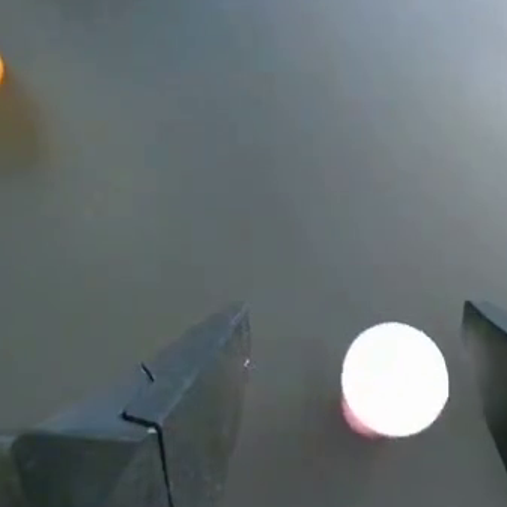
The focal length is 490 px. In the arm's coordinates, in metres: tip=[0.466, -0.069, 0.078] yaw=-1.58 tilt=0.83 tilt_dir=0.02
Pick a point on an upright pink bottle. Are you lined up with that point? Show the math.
Upright pink bottle: pixel (396, 381)
Spot straight below the gripper: (365, 351)
Error right in the image ≈ 0.008 m
Error up in the image ≈ -0.007 m
Image right, in the arm's axes = (cos(yaw), sin(yaw)) = (cos(-1.58), sin(-1.58)) = (-0.009, -1.000)
Image up, in the arm's axes = (-sin(yaw), cos(yaw)) = (1.000, -0.009)
Move = error right · image right + error up · image up = 0.008 · (-0.009, -1.000) + (-0.007) · (1.000, -0.009) = (-0.007, -0.008) m
New position = tip + move = (0.466, -0.069) + (-0.007, -0.008) = (0.459, -0.077) m
Distance to move = √((-0.007)² + (-0.008)²) = 0.011 m
Lined up (within 0.02 m)? 0.011 < 0.02, so yes
